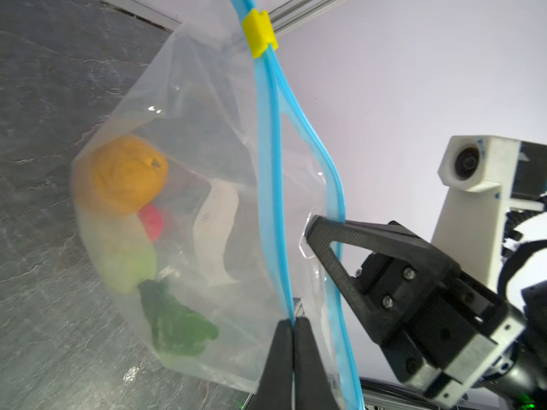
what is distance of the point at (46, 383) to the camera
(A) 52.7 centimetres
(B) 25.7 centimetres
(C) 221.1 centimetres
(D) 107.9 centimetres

B

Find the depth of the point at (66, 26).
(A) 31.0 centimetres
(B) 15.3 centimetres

A

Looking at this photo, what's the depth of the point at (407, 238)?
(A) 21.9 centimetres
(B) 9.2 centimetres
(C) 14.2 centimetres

C

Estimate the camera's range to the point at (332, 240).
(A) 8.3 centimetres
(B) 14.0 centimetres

B

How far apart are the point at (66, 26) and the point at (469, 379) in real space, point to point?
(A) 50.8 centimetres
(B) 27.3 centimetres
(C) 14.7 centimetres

A

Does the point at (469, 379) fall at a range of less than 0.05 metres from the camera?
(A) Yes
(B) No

B

